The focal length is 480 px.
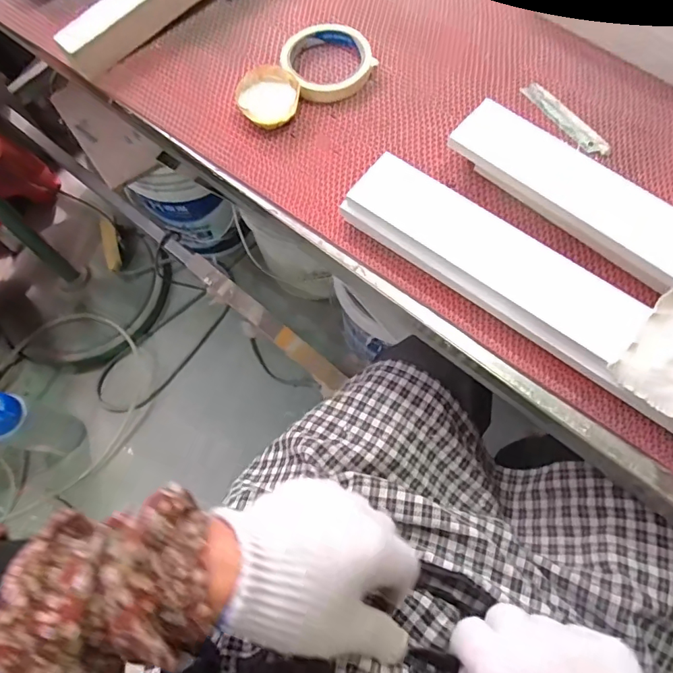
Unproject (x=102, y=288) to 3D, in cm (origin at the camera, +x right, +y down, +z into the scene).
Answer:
(-56.6, -11.5, 114.8)

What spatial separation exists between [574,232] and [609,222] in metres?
0.028

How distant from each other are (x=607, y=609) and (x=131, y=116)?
24.75 inches

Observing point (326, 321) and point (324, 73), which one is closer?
point (324, 73)

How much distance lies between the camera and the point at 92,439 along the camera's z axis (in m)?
1.078

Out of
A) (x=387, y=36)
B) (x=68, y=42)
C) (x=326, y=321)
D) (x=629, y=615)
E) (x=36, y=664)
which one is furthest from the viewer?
(x=326, y=321)

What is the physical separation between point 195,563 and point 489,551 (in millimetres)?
239

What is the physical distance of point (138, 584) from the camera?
211 millimetres

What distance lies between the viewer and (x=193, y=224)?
110.5 cm

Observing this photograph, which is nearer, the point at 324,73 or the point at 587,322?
the point at 587,322

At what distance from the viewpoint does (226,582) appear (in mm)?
231

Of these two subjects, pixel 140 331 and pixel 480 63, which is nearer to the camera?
pixel 480 63

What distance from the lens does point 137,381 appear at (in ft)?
3.680

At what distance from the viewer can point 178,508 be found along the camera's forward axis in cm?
25.5

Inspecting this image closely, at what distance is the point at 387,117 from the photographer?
48.4 cm

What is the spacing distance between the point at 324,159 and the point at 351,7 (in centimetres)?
21.5

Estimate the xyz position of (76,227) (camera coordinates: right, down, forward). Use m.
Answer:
(-0.701, -0.294, 1.282)

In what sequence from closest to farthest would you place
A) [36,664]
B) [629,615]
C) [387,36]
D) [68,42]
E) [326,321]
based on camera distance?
[36,664]
[629,615]
[68,42]
[387,36]
[326,321]

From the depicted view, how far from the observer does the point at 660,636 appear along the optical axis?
371mm

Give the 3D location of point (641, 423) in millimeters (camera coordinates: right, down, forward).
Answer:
(235, 67, 367)

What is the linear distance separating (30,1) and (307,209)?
44.6 cm

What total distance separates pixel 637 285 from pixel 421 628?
32.7 centimetres

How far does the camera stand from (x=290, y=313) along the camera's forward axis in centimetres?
116.8
